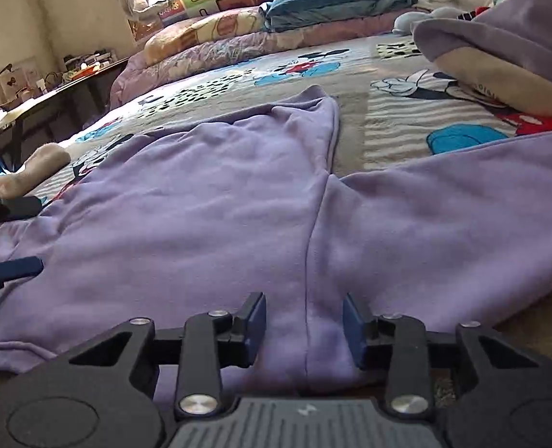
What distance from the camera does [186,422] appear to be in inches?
2.12

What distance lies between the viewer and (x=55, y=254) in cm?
27.9

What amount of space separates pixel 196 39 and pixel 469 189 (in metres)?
1.476

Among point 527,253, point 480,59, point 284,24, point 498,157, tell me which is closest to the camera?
point 527,253

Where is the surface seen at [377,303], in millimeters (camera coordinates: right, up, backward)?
(44, -35, -151)

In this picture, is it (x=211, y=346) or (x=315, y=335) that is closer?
(x=211, y=346)

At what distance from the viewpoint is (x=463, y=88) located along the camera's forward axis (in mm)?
371

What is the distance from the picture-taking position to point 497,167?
0.640 ft

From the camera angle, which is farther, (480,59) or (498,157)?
(480,59)

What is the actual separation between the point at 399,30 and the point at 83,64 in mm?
1614

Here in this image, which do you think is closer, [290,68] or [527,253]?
[527,253]

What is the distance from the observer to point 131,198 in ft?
1.085

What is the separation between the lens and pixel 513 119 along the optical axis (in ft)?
0.913

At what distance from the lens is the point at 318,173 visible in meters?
0.251

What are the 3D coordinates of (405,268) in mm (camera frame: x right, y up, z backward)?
(61, -21, -161)

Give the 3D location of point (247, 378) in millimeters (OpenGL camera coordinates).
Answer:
(-12, -63, -137)

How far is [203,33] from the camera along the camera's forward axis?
135.4cm

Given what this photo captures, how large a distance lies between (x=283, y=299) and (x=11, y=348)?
20.2cm

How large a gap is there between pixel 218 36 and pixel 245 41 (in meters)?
0.171

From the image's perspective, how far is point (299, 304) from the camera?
0.538 ft

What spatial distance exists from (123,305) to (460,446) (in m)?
0.196

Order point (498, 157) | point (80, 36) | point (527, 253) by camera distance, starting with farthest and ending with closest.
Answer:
point (80, 36), point (498, 157), point (527, 253)

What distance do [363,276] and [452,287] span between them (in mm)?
42
